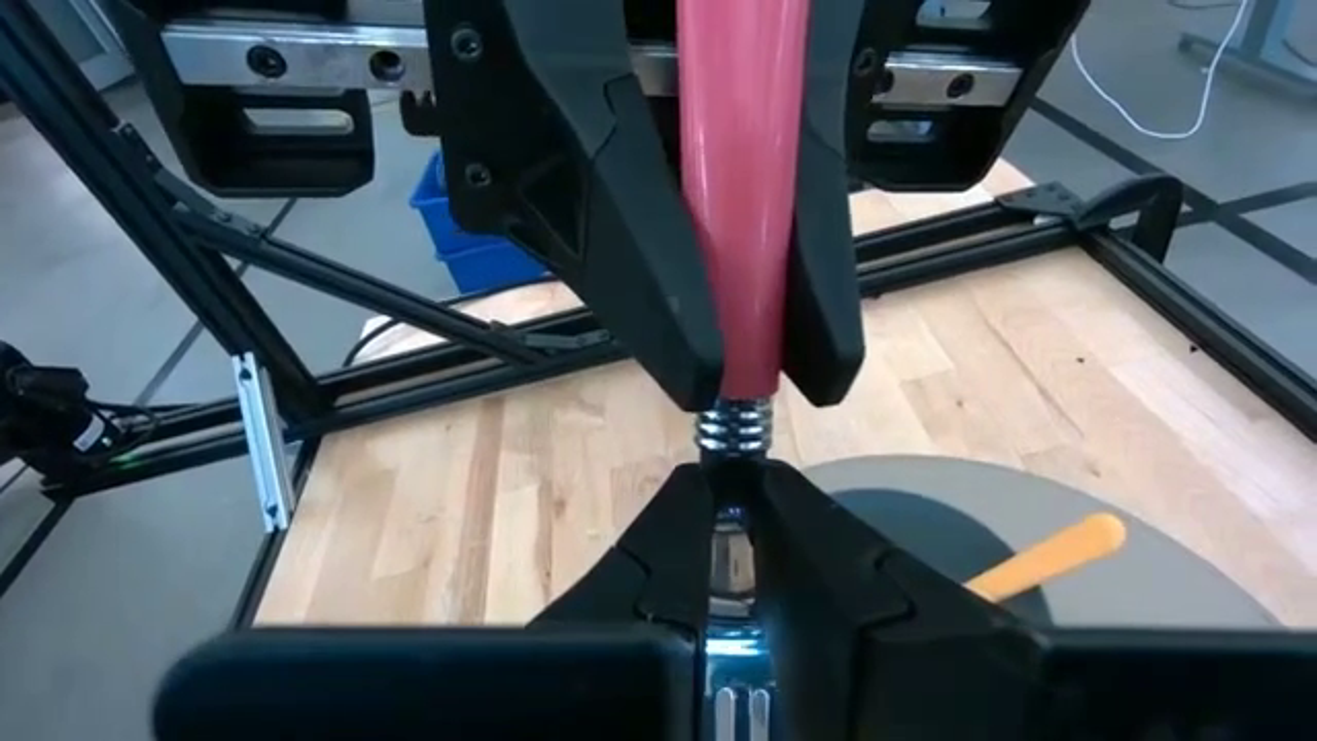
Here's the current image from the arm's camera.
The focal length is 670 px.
The depth of the orange stick is 12.6 inches.
The span of the coiled collar from edge to edge is 0.4 inches.
A straight line from the coiled collar seen at x=725, y=429 to the orange stick seen at x=1050, y=554 would be 11.6 inches long.
The coiled collar sits 3.9 inches from the camera.
